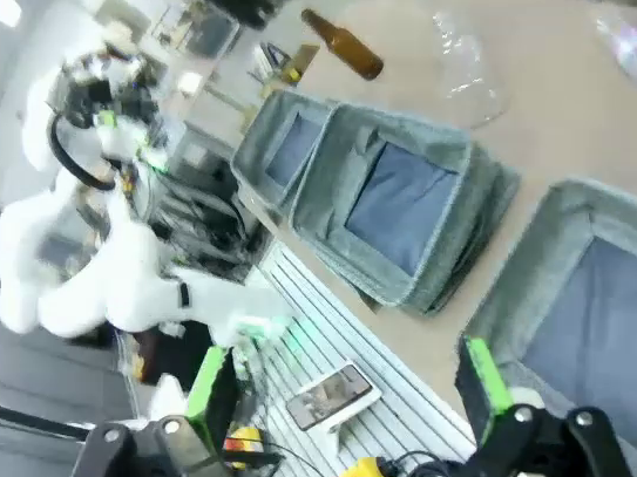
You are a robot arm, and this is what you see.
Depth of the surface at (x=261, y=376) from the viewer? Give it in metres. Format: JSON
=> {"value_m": 0.963}
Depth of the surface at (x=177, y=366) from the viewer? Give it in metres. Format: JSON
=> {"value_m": 1.986}
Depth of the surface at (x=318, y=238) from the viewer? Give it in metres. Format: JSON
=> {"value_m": 0.695}
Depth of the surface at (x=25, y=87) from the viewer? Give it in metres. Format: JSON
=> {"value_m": 3.620}
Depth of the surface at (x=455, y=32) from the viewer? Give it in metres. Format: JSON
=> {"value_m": 0.661}
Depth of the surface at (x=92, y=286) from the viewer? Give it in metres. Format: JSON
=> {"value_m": 0.774}
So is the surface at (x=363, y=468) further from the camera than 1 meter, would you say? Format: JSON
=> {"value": false}
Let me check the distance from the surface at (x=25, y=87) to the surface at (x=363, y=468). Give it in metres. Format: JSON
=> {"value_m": 4.891}
